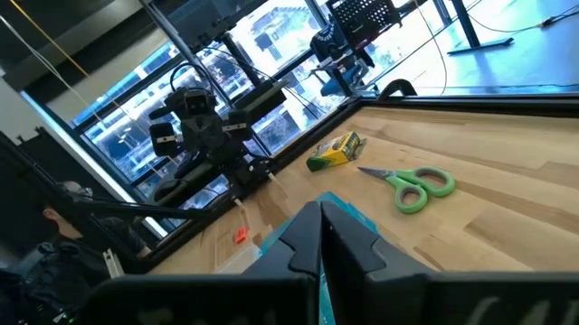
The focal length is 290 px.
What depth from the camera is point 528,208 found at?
0.888ft

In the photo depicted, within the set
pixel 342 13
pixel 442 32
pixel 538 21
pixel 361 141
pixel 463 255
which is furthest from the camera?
pixel 442 32

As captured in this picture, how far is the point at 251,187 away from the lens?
2.509 ft

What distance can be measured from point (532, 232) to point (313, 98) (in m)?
3.451

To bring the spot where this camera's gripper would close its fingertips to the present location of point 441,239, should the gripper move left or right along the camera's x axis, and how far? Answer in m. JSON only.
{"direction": "right", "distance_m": 0.141}

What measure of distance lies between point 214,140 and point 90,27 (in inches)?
131.90

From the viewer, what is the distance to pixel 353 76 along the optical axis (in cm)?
328.1

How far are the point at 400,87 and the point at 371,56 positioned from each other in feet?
10.213

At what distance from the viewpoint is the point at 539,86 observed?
83.63 inches

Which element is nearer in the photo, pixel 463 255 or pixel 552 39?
pixel 463 255

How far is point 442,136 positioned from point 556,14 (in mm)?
3580

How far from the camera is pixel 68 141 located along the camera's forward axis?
3.134 metres

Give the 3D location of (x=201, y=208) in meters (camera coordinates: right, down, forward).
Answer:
(-0.262, 0.125, 0.818)

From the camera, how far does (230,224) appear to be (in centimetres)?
69.3

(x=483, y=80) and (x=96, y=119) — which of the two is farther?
(x=96, y=119)

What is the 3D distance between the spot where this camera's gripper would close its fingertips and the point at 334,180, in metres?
0.452

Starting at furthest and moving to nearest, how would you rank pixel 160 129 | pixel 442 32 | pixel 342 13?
pixel 442 32
pixel 342 13
pixel 160 129

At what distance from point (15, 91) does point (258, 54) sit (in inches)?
100.12

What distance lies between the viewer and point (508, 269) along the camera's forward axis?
23.8cm

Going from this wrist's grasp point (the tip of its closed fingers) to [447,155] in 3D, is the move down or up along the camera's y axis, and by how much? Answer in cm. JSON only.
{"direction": "up", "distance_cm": 3.1}

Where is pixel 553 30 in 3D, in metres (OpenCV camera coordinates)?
(2.375, -1.239, 2.686)

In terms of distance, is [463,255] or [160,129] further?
[160,129]

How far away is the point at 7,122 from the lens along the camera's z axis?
2791mm

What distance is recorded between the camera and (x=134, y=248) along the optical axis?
759 millimetres

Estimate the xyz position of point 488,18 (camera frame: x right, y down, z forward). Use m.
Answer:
(2.355, -1.786, 3.554)

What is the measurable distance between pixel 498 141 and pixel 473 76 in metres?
3.089

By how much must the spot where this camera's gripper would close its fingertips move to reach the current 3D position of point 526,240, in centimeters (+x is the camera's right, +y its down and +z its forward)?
(18.7, 4.7, 14.0)
